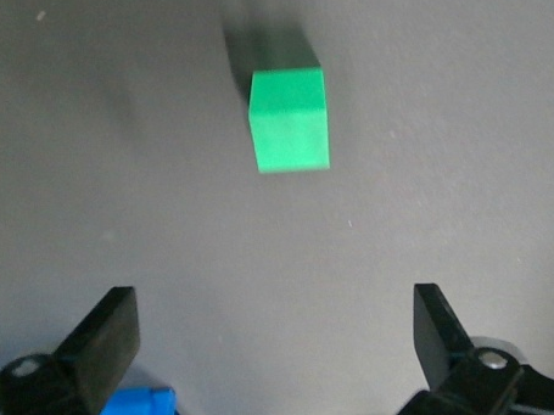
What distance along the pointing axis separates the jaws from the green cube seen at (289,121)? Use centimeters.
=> 5.6 cm.
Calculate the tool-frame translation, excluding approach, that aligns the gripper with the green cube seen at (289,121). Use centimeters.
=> Right 0.2 cm; up 6.5 cm.
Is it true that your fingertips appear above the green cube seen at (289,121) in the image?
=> No.
